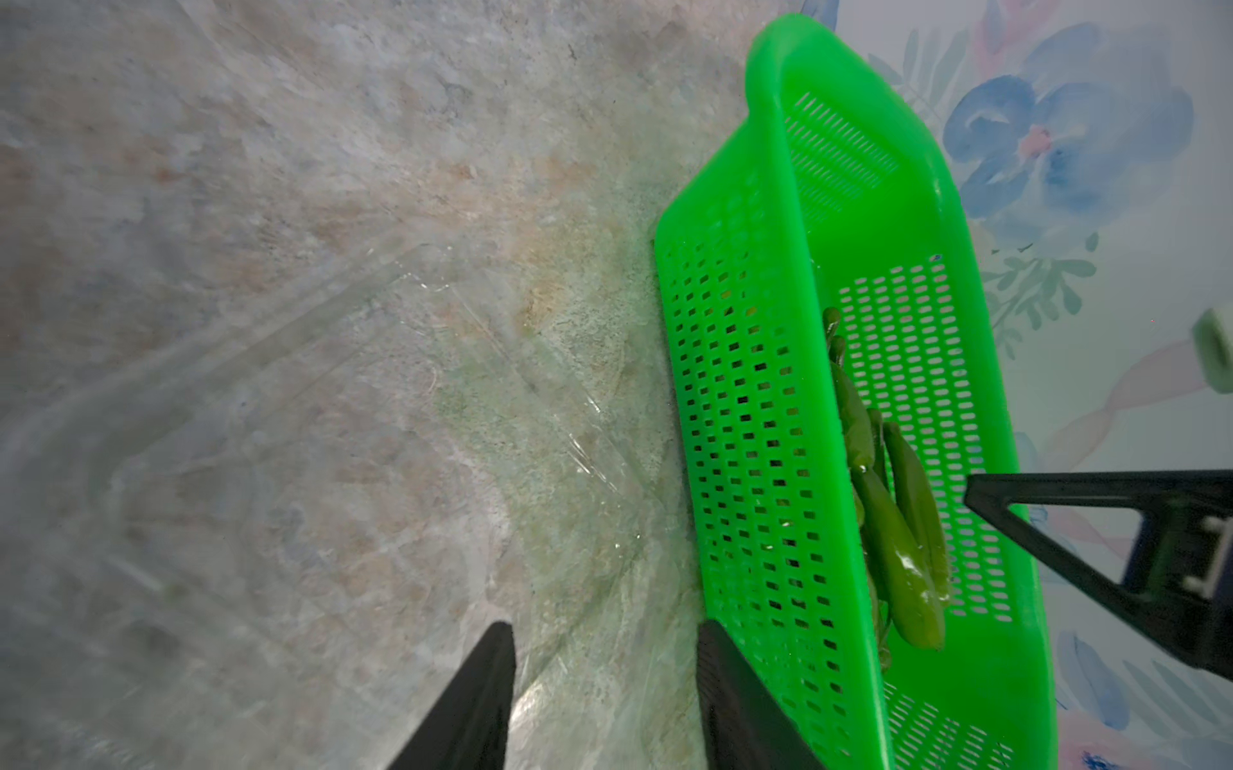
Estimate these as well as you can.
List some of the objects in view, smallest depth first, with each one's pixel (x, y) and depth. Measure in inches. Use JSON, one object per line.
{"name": "green pepper", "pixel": [916, 608], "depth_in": 8.5}
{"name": "green pepper", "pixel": [853, 415], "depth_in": 9.4}
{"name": "green pepper", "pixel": [916, 501], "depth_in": 9.5}
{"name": "green plastic basket", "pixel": [831, 190], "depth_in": 11.5}

